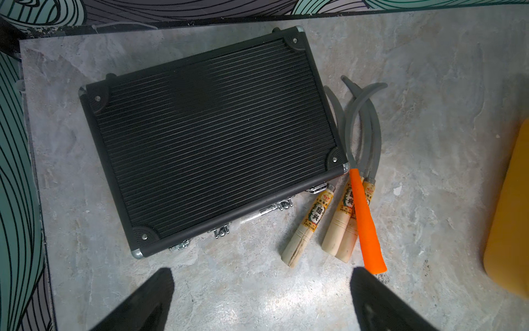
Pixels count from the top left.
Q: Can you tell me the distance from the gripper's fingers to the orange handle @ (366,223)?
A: 24.4 centimetres away.
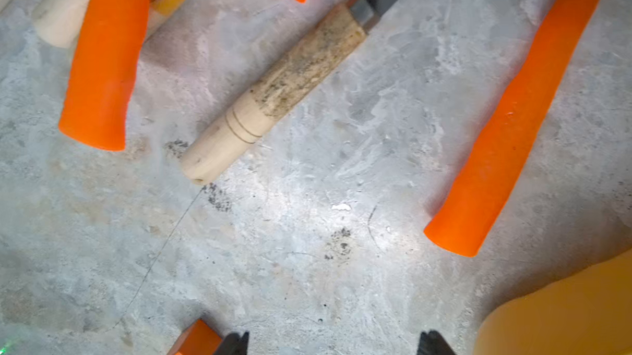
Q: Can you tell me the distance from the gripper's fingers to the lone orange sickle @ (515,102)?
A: 13.4 centimetres away.
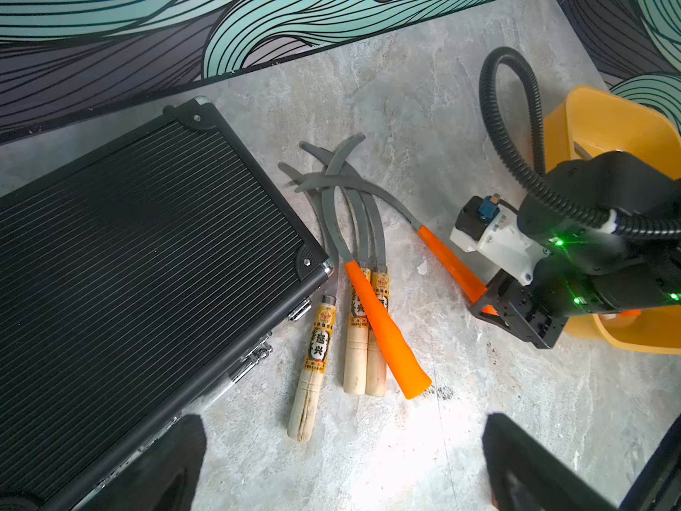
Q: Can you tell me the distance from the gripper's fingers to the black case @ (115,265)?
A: 22.9 centimetres away.
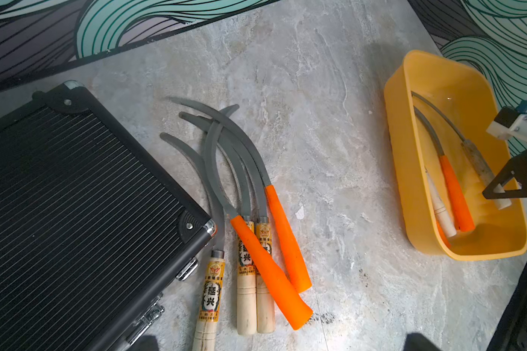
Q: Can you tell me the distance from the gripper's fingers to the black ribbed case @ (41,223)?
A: 24.4 centimetres away.
